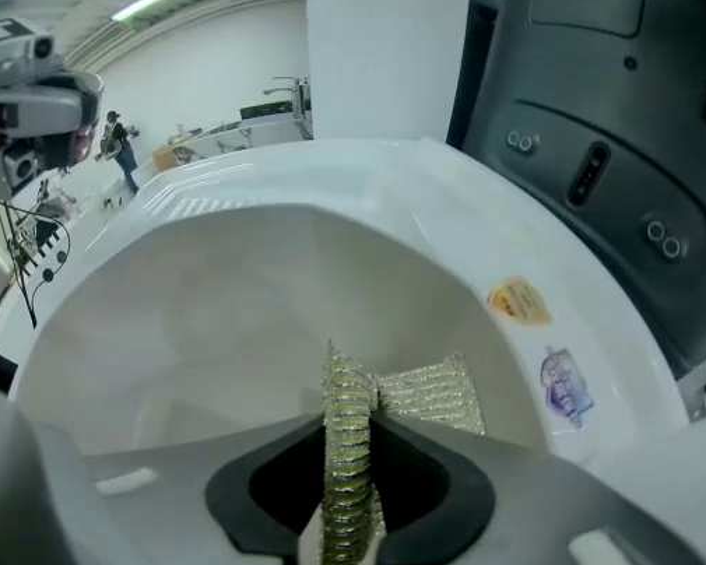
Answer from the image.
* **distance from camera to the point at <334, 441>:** 79 millimeters
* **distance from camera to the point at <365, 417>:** 89 millimeters
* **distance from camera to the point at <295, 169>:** 267 millimeters
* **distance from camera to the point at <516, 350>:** 90 millimeters
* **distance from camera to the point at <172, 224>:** 129 millimeters
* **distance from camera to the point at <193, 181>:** 258 millimeters
